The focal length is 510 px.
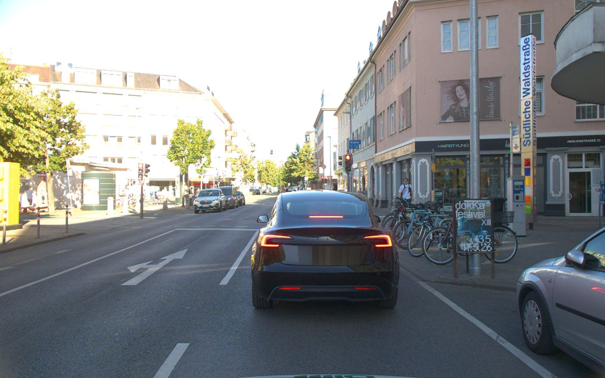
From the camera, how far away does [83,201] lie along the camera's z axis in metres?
36.3

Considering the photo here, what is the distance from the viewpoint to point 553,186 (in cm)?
2523

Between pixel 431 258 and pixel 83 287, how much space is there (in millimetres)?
6289

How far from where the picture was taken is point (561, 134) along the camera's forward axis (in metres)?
25.1

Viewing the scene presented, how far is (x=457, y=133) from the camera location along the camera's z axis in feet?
87.8

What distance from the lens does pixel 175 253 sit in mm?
11853

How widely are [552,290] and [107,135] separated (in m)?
81.3

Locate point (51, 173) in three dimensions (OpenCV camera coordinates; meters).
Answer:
(-16.90, -0.81, 33.65)

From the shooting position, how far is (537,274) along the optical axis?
4942 millimetres

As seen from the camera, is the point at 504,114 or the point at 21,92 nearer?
the point at 21,92

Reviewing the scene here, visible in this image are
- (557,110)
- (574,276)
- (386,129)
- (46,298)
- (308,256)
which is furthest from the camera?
(386,129)

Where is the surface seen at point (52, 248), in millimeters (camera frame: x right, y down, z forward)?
(-7222, 1688, 14423)

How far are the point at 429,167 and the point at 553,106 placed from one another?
662cm

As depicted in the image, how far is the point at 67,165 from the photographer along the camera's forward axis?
33.7 meters

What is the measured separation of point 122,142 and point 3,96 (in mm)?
62532

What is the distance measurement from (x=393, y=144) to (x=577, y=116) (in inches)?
449

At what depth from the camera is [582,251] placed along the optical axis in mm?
4105

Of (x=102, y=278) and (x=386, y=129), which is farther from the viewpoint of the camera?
(x=386, y=129)

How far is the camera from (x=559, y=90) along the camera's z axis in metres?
12.5

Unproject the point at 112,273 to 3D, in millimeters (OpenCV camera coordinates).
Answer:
(-3568, 1524, 9332)

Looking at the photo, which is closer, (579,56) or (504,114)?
(579,56)

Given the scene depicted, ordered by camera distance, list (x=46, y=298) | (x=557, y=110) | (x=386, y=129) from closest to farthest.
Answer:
(x=46, y=298) < (x=557, y=110) < (x=386, y=129)

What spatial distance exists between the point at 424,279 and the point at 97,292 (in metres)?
5.20
